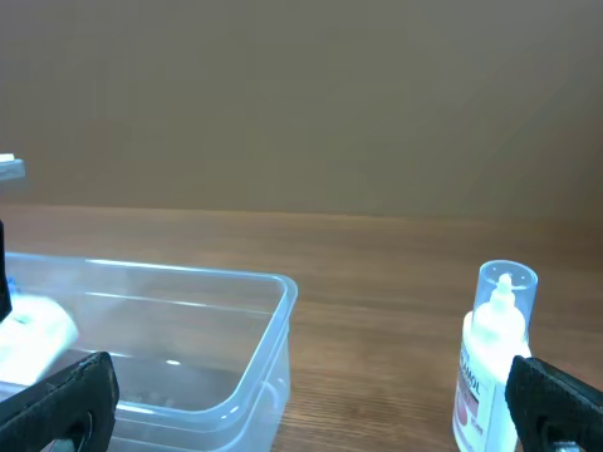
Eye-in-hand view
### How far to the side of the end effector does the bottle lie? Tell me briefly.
Around 9.6 cm to the right.

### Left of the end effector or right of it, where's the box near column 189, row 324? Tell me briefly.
Left, I think.

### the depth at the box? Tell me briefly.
It's roughly 33.8 cm from the lens.

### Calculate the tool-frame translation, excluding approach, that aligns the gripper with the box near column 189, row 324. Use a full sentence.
Move the gripper 11.3 cm to the left and 14.5 cm down.

